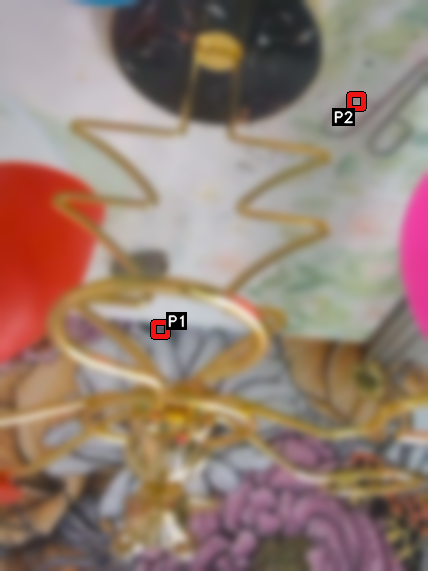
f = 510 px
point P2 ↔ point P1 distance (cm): 55
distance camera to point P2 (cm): 42
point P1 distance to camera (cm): 88
